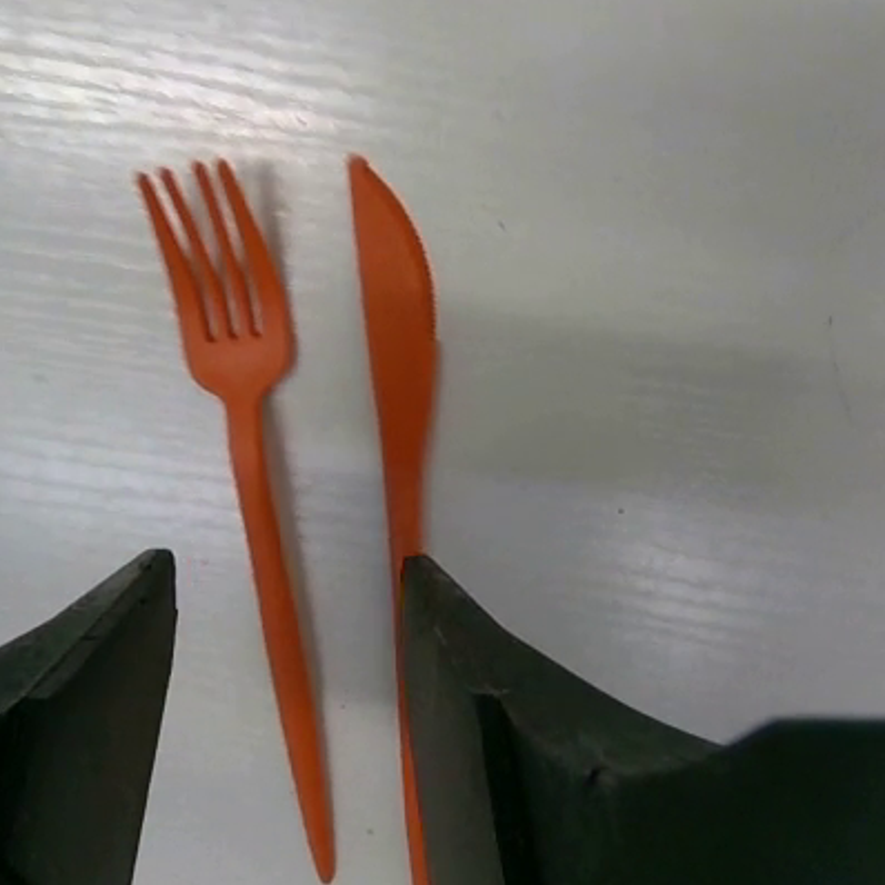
(1) Wedging a spacer between the orange knife seen at (x=396, y=356) and the orange fork seen at (x=254, y=468), should it be placed just left or right of the orange fork seen at (x=254, y=468) in the image?
Solution: right
(2) If the picture were gradually cropped from its left side, which of the orange fork seen at (x=254, y=468) or the orange knife seen at (x=396, y=356) would survive longer?
Solution: the orange knife
